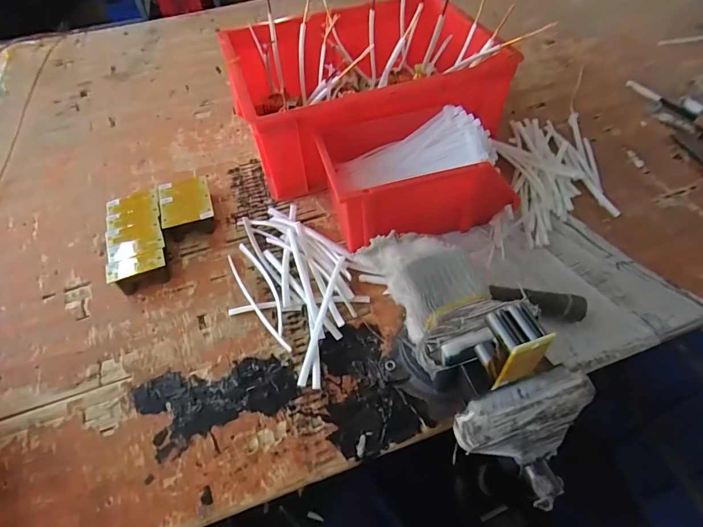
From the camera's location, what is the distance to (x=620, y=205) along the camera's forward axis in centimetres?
63.7

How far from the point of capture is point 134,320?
520 millimetres

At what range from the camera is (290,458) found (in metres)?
0.413

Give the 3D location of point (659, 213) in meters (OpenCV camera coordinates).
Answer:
(0.468, -0.076, 0.632)

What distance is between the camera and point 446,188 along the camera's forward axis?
523 mm

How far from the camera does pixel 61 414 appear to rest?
44.9 centimetres

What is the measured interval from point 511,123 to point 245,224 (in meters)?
0.521

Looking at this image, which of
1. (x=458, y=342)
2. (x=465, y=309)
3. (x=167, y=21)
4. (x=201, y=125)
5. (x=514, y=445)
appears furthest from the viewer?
(x=167, y=21)

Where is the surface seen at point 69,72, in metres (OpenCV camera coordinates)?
(-0.662, -0.448, 0.978)

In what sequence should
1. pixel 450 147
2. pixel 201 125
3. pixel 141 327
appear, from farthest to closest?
1. pixel 201 125
2. pixel 450 147
3. pixel 141 327

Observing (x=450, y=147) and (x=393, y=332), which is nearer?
(x=393, y=332)

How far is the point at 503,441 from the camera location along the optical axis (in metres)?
0.303

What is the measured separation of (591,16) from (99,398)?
54.17 inches

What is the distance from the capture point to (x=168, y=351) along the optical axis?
490mm

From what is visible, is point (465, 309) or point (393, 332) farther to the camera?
point (393, 332)

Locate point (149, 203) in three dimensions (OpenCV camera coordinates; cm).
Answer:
(-29.9, -8.9, 61.6)

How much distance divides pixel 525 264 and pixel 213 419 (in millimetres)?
425

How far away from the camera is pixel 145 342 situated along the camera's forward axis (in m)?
0.499

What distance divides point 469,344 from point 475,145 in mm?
320

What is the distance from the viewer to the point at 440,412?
0.433 metres

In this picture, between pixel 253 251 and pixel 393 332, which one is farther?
pixel 253 251

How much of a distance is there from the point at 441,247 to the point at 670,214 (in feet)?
1.476

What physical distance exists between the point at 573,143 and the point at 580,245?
11.06 inches
